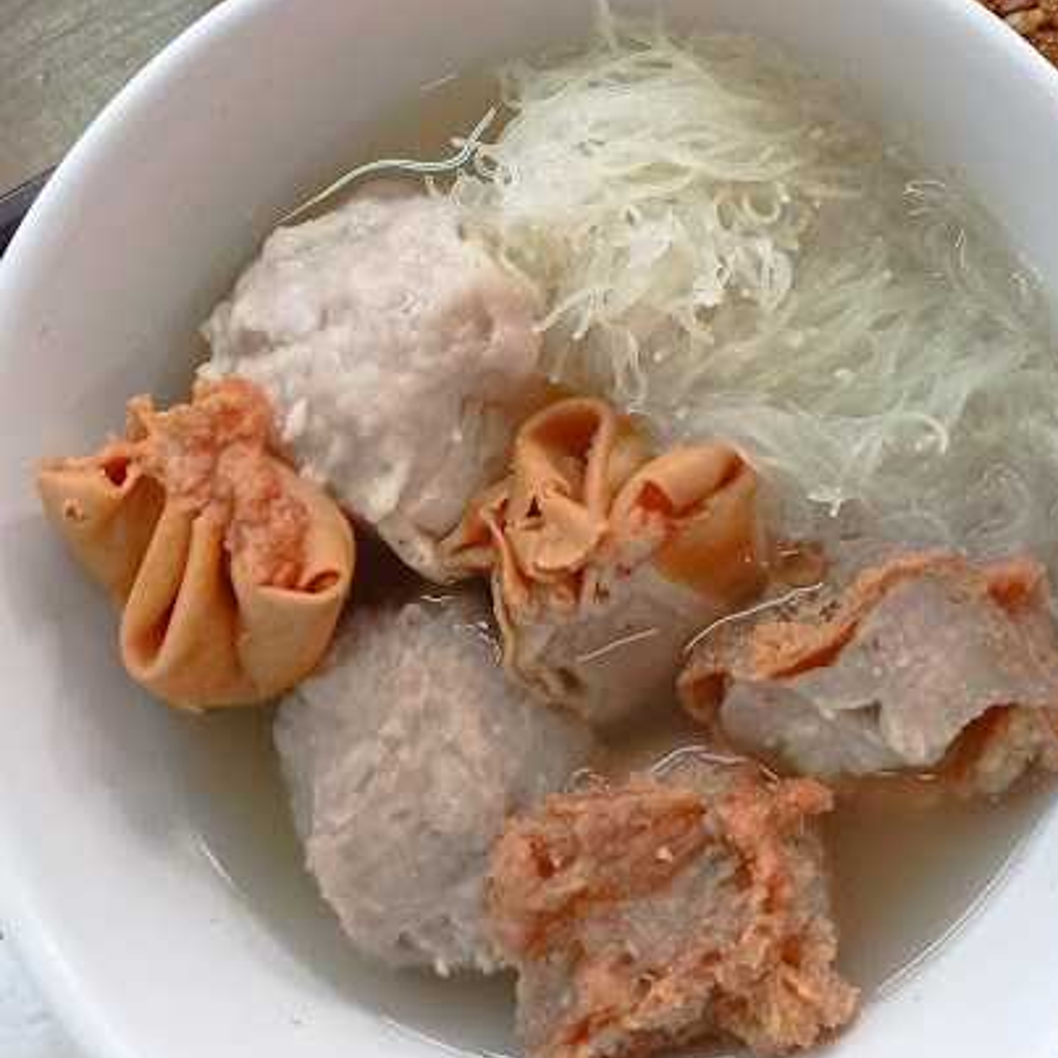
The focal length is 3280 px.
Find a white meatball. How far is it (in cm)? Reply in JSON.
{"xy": [387, 360], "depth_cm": 40.4}
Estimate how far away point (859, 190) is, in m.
0.434
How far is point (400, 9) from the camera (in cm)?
41.4
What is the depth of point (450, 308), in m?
0.406
